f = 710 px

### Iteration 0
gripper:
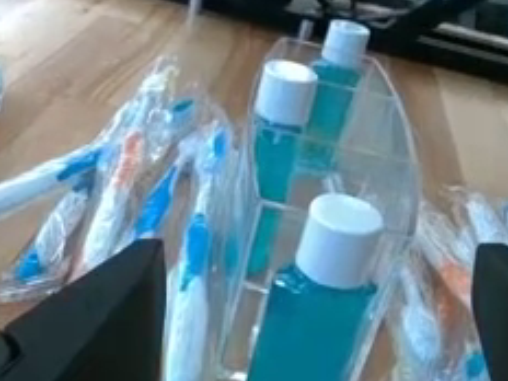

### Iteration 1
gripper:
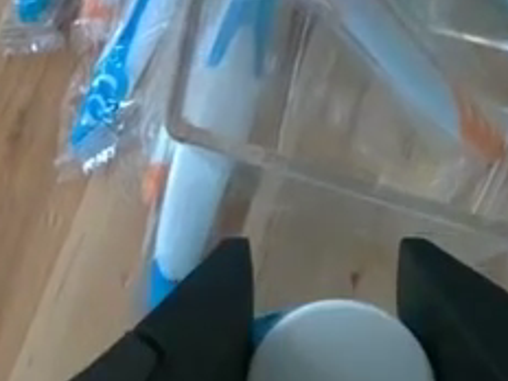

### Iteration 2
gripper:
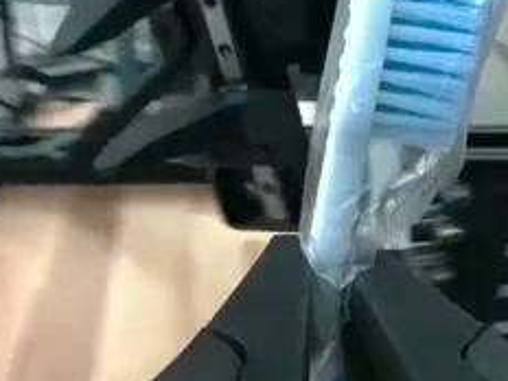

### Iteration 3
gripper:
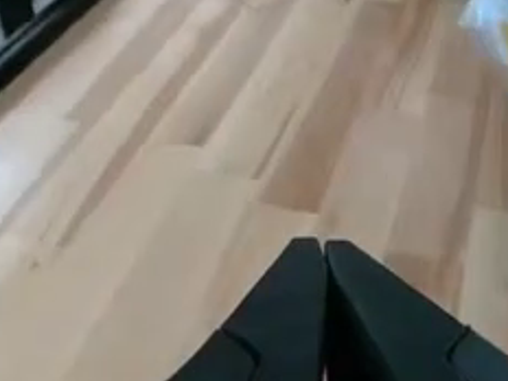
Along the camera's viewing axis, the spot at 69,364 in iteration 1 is 18.5 centimeters out.
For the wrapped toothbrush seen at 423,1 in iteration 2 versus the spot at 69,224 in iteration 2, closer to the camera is the wrapped toothbrush seen at 423,1 in iteration 2.
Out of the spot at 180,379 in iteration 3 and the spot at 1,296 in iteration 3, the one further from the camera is the spot at 1,296 in iteration 3.
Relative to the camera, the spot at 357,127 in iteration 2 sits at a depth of 9.3 centimeters.
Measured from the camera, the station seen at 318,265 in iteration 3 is 9.6 centimeters away.
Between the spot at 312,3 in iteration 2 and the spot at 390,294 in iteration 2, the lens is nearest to the spot at 390,294 in iteration 2.
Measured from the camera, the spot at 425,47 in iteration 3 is 57.5 centimeters away.
